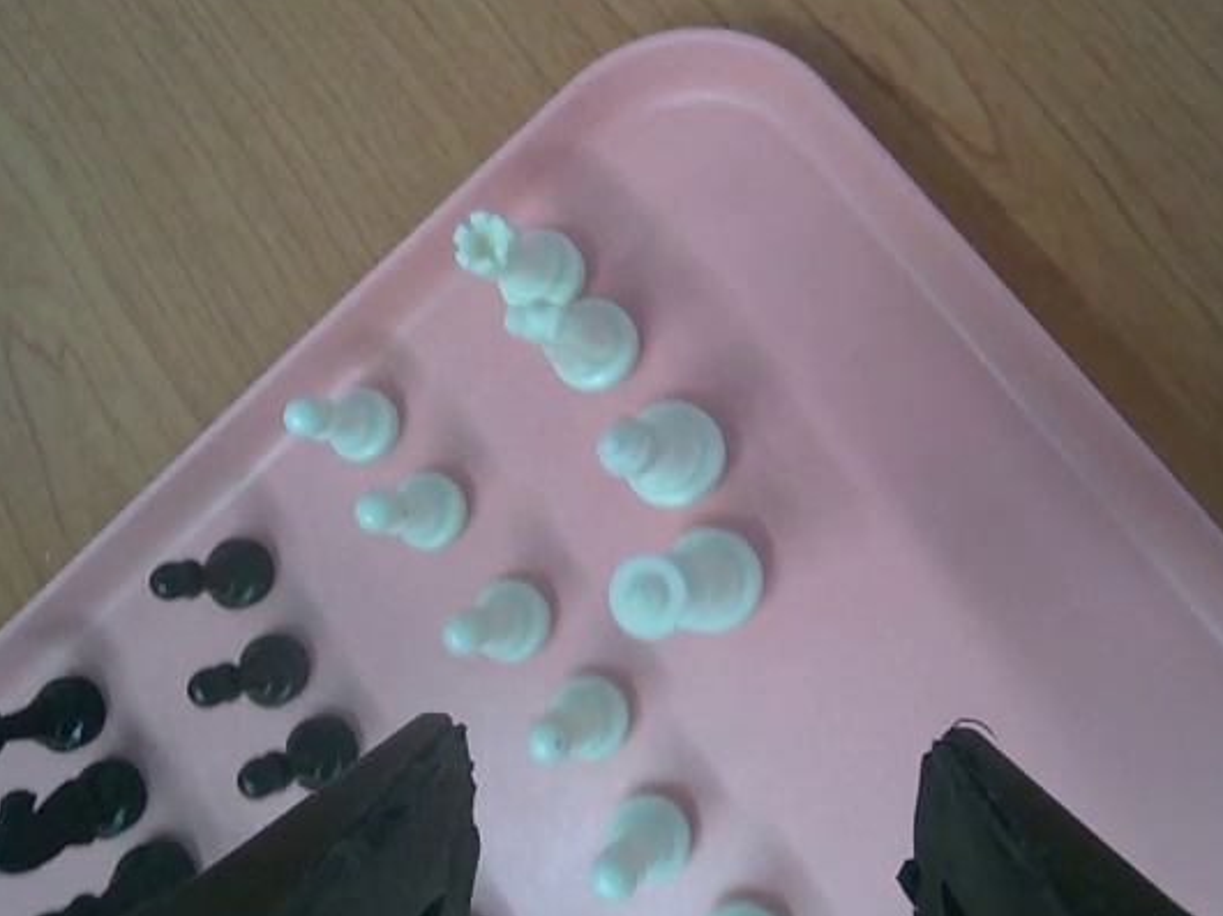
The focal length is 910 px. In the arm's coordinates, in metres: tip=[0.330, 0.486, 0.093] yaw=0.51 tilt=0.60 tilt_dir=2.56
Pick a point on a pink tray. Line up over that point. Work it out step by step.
Pink tray: at (981, 547)
Spot straight below the gripper: (823, 671)
Offset right in the image ≈ 0.027 m
Offset up in the image ≈ 0.022 m
Image right, in the arm's axes = (cos(yaw), sin(yaw)) = (cos(0.51), sin(0.51)) = (0.873, 0.488)
Image up, in the arm's axes = (-sin(yaw), cos(yaw)) = (-0.488, 0.873)
Move = offset right * image right + offset up * image up = 0.027 * (0.873, 0.488) + 0.022 * (-0.488, 0.873) = (0.013, 0.032) m
New position = tip + move = (0.330, 0.486) + (0.013, 0.032) = (0.343, 0.518) m
Length of the move = sqrt(0.013^2 + 0.032^2) = 0.035 m
Lined up to begin with (within 0.02 m)? 0.035 >= 0.02, so no
